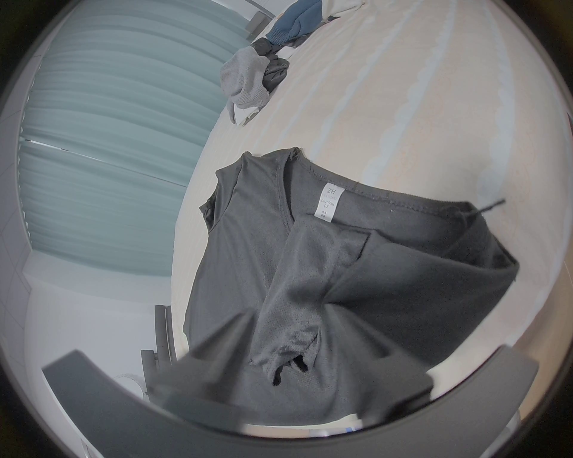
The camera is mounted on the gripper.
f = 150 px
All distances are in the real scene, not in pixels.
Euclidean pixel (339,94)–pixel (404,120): 97 millimeters
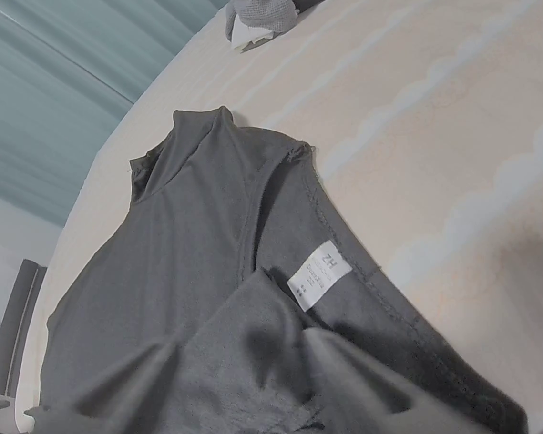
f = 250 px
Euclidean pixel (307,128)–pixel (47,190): 2543 millimeters
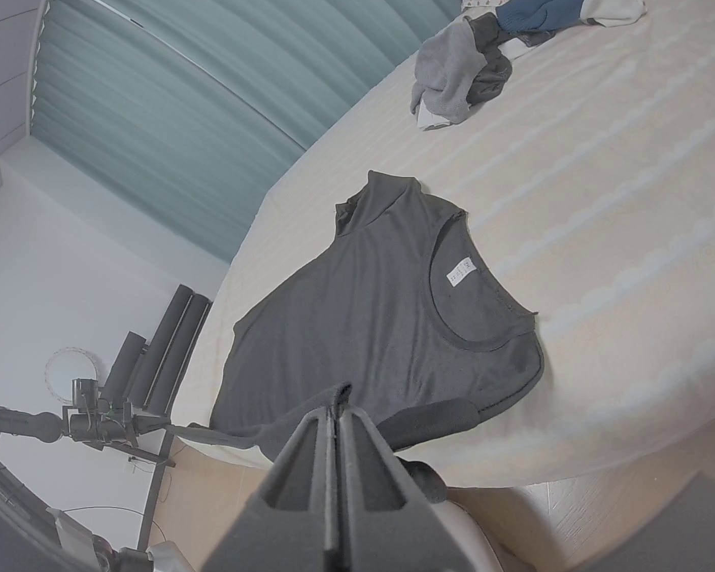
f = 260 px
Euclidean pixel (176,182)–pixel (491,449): 2560 millimeters
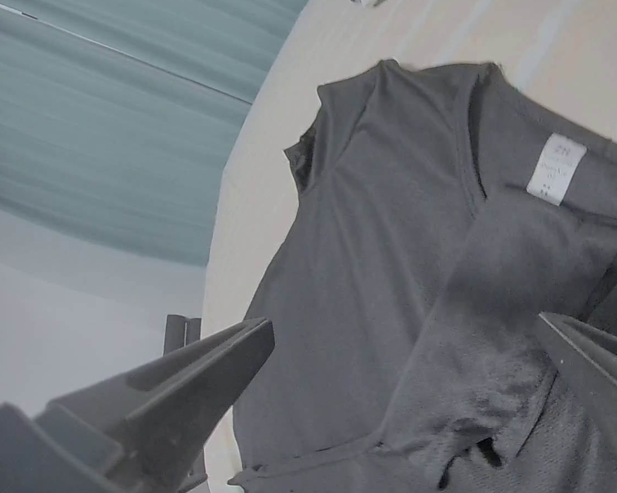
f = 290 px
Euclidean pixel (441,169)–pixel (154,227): 2534 millimeters
